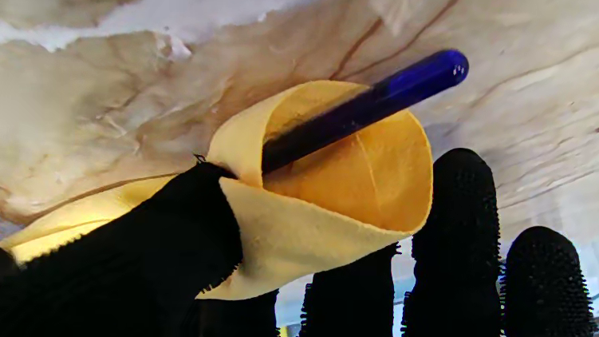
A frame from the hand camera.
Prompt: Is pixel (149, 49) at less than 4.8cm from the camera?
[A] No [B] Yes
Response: A

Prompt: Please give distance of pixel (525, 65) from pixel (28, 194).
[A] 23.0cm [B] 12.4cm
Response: B

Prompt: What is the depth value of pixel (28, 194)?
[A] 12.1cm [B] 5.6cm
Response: A

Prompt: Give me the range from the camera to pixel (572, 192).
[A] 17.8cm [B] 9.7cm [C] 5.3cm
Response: A

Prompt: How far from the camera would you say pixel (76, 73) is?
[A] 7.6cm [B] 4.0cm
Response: A

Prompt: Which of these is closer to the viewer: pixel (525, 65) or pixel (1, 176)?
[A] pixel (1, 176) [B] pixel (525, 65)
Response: B

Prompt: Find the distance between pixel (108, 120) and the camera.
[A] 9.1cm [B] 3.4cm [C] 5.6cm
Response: A

